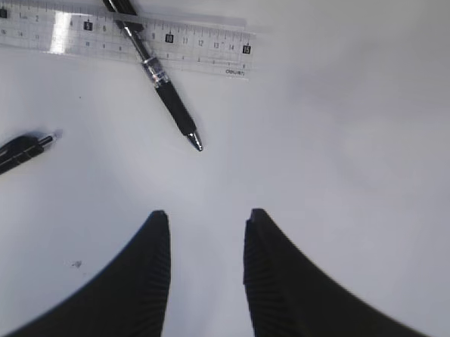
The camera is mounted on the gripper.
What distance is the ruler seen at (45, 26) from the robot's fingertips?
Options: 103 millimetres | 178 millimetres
178 millimetres
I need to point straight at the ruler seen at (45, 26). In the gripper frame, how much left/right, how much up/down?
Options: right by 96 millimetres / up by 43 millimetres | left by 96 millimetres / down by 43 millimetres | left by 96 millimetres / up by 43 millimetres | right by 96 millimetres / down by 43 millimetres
left by 96 millimetres / up by 43 millimetres
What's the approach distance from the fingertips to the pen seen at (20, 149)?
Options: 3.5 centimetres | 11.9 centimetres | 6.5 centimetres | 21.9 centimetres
11.9 centimetres
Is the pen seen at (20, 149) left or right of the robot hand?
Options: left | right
left
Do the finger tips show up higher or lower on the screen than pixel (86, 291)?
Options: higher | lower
higher
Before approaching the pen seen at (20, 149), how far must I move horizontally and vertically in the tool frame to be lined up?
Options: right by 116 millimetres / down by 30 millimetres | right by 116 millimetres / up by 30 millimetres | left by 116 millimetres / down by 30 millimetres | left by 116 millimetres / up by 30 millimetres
left by 116 millimetres / down by 30 millimetres
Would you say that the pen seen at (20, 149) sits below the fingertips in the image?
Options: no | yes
no
